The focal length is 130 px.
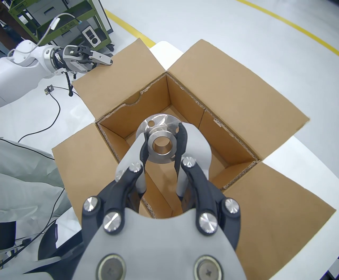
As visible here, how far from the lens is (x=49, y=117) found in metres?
1.334

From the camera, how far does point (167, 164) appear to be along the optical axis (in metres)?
0.412

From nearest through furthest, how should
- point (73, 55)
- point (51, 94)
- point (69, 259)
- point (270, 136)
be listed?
point (270, 136) < point (73, 55) < point (69, 259) < point (51, 94)

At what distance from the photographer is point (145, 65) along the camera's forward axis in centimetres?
34.9

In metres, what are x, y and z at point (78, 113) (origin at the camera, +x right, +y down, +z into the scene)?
(-0.374, -0.094, 0.543)

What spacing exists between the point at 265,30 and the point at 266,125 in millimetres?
2003

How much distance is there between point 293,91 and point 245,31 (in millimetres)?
951

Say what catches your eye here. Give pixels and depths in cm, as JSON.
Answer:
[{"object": "flange", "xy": [155, 122], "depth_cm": 13.2}]

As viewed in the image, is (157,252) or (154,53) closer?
(157,252)

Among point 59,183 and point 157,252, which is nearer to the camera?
point 157,252

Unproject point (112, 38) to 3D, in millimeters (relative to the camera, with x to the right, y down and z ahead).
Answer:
(-683, -1281, 1618)

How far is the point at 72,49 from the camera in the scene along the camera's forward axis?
31.0cm

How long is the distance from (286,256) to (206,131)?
0.974 feet

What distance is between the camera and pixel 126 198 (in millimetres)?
70

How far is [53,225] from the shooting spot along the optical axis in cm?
64.1

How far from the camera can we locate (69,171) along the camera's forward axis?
0.893 ft

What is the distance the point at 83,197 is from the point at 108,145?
4.63 inches

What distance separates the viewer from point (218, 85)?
286 millimetres
